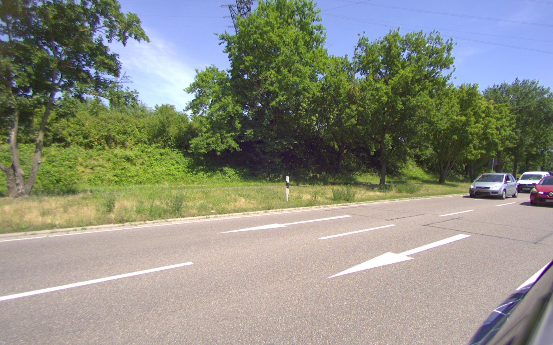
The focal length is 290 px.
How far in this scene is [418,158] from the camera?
4864cm

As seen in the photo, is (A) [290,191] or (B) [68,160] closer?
(A) [290,191]

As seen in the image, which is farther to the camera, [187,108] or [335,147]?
[335,147]

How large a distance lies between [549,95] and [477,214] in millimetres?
37527

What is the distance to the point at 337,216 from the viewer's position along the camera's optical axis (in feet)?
30.6

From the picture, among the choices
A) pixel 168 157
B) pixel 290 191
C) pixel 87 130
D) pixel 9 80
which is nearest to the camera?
pixel 9 80

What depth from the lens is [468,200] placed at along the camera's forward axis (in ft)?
50.1

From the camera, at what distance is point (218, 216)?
9.38 meters

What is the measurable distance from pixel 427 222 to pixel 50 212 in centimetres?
1039

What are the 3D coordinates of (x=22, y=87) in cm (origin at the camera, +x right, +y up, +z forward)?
(-796, 252, 910)

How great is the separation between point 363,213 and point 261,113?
15.1 metres

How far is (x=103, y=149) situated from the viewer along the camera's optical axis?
1932 centimetres

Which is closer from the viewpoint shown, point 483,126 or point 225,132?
point 225,132

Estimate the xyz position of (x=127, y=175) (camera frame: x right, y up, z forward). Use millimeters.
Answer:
(-8433, -353, 16606)

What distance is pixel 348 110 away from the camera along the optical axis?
16.6 m

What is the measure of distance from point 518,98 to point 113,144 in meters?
47.7

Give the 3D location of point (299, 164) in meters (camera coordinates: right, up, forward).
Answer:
(2.84, 0.52, 30.15)

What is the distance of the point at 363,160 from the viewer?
126ft

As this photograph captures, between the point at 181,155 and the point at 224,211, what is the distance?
1375 cm

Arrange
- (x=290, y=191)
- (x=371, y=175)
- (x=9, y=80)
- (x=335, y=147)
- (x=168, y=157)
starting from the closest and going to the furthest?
(x=9, y=80) → (x=290, y=191) → (x=168, y=157) → (x=371, y=175) → (x=335, y=147)

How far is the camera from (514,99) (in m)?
39.0

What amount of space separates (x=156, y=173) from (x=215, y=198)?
8792 mm

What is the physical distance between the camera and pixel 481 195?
18.7 m
